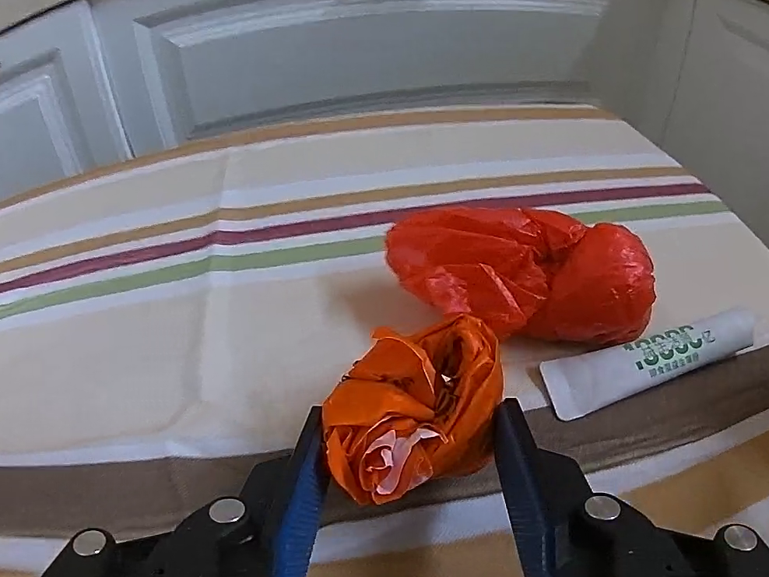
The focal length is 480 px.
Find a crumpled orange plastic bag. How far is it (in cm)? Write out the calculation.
Pixel: (406, 378)
Edges: (323, 427), (503, 394)
Span in the image = √((503 − 323)² + (427 − 394)²) = 183 px
Physical span ≈ 4.2 cm
Depth = focal length × physical span ÷ span in the image = 480 × 4.2 ÷ 183 = 11.0 cm
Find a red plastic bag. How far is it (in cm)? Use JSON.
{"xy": [531, 276], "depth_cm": 16.0}
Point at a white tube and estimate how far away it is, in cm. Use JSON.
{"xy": [647, 360], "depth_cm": 15.8}
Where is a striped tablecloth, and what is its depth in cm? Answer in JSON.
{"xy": [94, 323], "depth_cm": 18.1}
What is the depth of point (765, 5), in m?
0.40
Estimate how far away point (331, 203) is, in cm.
24.0
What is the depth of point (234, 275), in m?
0.20
